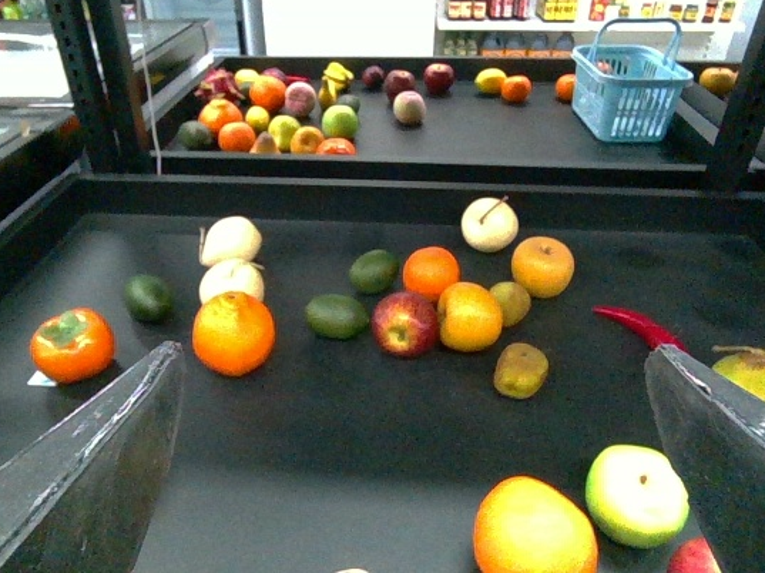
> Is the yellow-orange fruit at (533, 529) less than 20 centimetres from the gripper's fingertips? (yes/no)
no
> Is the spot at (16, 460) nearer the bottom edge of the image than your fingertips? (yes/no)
yes
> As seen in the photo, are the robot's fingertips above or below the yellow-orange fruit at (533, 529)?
above
